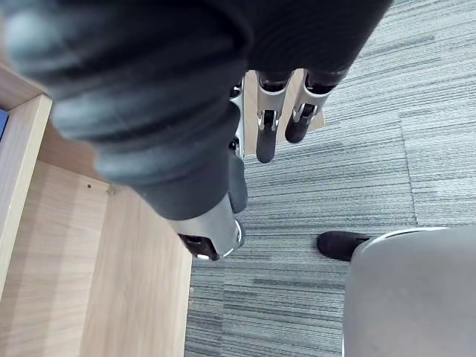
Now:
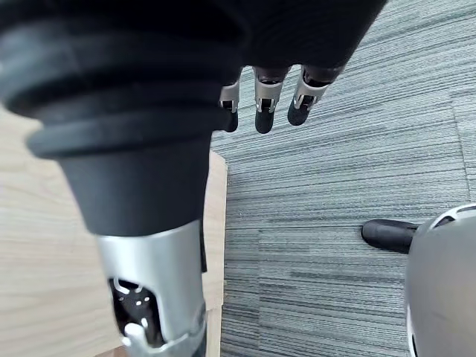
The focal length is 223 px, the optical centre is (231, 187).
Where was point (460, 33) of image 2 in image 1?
[411, 59]
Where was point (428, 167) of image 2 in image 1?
[378, 181]
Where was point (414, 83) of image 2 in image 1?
[368, 104]
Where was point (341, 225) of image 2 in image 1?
[300, 234]
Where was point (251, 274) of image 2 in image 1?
[217, 281]
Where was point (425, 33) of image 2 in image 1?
[380, 58]
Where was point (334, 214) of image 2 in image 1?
[294, 223]
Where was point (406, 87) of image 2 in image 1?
[361, 107]
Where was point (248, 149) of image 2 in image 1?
hidden
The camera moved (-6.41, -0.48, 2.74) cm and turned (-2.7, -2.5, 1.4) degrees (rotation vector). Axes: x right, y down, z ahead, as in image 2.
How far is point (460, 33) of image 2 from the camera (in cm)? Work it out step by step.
In image 1: (411, 59)
Lens distortion: too large to triangulate
Depth by eye ~ 52.5 cm
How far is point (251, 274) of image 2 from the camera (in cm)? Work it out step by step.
In image 1: (217, 281)
Lens distortion: small
Corrected for the turn = (217, 281) rotated by (2.7, 2.5, -1.4) degrees = (229, 269)
Shift in x = 229 - 251 = -22 px
Pixels from centre = 229 - 231 = -2 px
Depth = (focal length * move right - pixels from centre * move ahead) / shift = (223 * (-6.41) - (-2) * 2.74) / (-22) = (-1429.43 - (-5.48)) / (-22) = -1423.95 / (-22) = 64.7 cm
